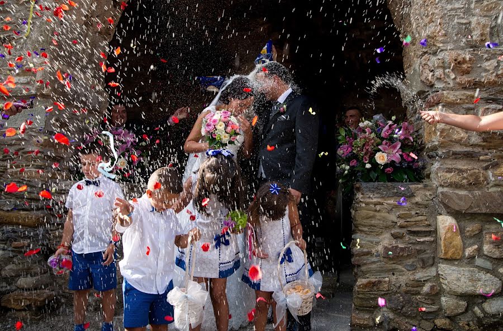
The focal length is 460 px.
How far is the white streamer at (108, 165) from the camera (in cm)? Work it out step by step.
Opposite edges: (110, 132), (106, 177)
Physical span ≈ 33.4 cm
Apparent span = √((110 − 106)² + (177 − 132)²) = 45 px
Distance from the camera = focal length × physical span / apparent span = 460 × 33.4 / 45 = 341.4 cm
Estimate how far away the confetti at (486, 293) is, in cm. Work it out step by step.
Opposite edges: (479, 291), (494, 292)
Physical span ≈ 10.7 cm
Apparent span = √((494 − 479)² + (292 − 291)²) = 15 px
Distance from the camera = focal length × physical span / apparent span = 460 × 10.7 / 15 = 328.1 cm
